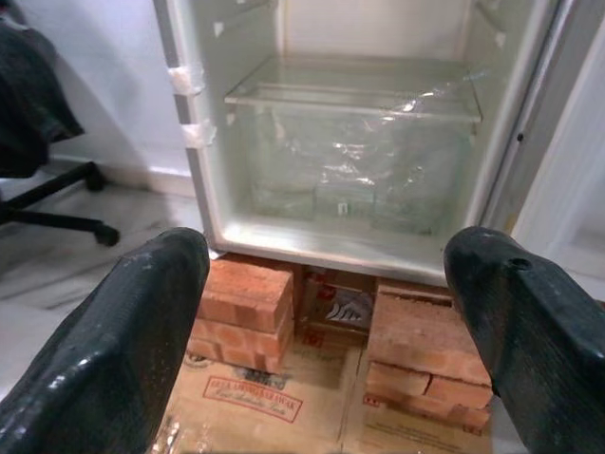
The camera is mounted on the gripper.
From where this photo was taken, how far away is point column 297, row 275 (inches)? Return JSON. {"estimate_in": 28.1}
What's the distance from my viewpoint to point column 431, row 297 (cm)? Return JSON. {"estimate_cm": 61.5}
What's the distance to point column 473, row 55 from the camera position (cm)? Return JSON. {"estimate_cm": 62.2}
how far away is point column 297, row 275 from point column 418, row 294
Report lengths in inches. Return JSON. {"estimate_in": 8.5}
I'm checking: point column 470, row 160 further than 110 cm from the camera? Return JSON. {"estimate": false}
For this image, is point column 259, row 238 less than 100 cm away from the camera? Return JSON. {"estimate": true}
